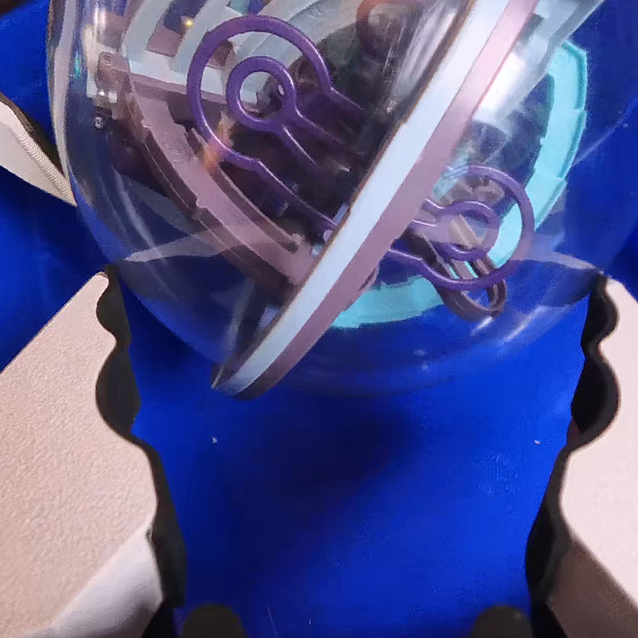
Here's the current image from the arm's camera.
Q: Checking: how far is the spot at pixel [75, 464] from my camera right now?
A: Approx. 8.1 cm.
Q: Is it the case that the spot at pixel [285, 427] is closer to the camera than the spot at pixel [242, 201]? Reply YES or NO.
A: NO.
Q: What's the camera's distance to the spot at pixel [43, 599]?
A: Approx. 6.4 cm.
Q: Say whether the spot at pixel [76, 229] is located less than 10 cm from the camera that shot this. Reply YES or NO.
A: NO.
